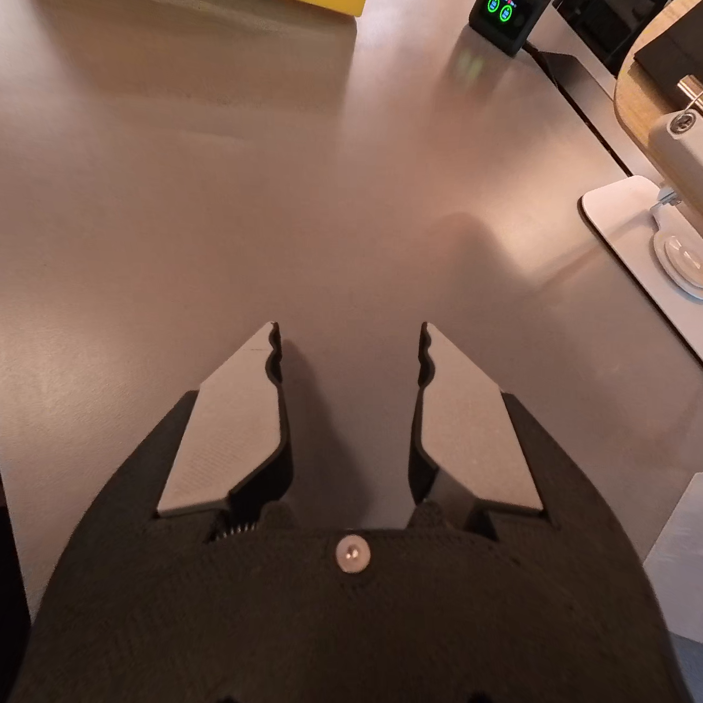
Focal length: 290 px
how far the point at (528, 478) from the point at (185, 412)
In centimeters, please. Estimated: 8.9 cm.
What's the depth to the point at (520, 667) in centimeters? I'd say 3.9 cm.
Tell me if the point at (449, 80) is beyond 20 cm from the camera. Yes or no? Yes.
